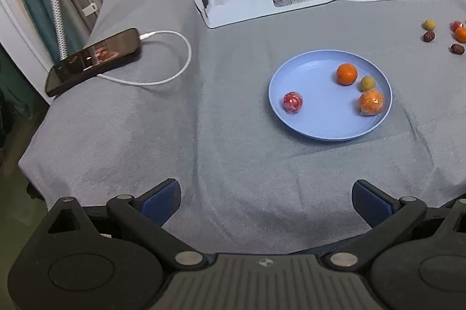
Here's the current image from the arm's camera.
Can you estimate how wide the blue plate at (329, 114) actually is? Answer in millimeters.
200 mm wide.

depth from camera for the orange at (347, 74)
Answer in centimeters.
Looks like 42.5 cm.

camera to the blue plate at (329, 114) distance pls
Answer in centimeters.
I'd say 40.6 cm.

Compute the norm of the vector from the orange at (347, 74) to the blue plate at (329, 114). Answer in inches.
Approximately 3.1 in.

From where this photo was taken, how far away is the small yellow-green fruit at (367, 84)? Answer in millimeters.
It's roughly 414 mm from the lens.

